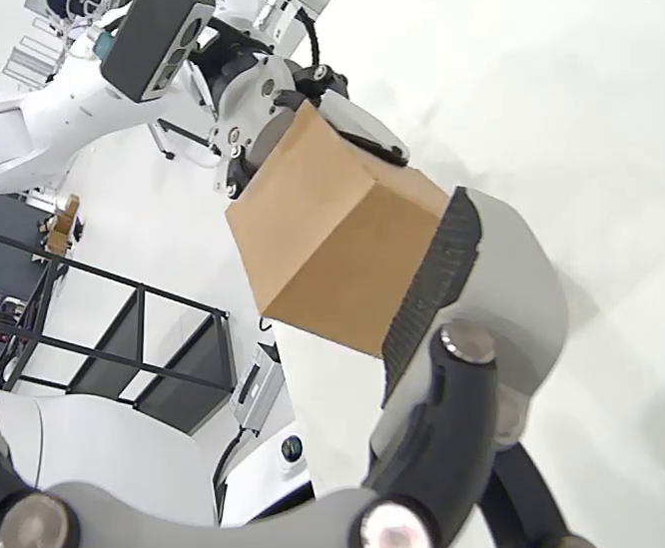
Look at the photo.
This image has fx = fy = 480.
From the camera's point of view, how much farther is the spot at (31,45) than the carton at (336,239), in cm? No need to be exact. Digits only. Answer: 465
Which one is less deep in the scene, the spot at (452,430) or the spot at (593,317)? Answer: spot at (452,430)
How far from the camera would you say the spot at (3,45) is, in cm? No need to be exact. Digits only. Answer: 520
Tell me the distance from the camera to the spot at (606,510). (Unit: cm) No need to be exact. Digits only. Answer: 28
What's the camera's distance to the spot at (472,137), in cm? No need to be exact. Digits only. Answer: 42
How far from the camera would you say the spot at (203,424) is, in cm? No need to be exact. Digits only. Answer: 179
